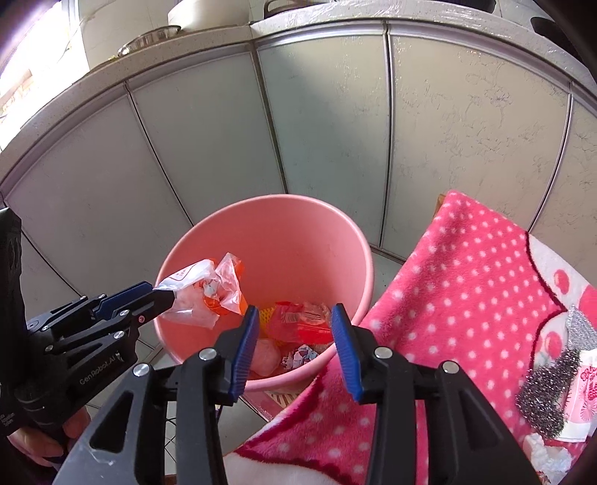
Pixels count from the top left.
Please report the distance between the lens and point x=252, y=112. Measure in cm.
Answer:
Its depth is about 55.8 centimetres.
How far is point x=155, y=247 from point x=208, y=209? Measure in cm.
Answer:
It comes to 18.0 centimetres.
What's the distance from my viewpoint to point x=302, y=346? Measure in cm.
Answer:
I'd estimate 32.5 centimetres.
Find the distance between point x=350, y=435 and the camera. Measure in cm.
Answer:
Maybe 10.6 centimetres.
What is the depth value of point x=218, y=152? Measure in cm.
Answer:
Estimated at 54.0 centimetres.
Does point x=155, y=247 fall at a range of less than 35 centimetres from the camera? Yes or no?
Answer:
No
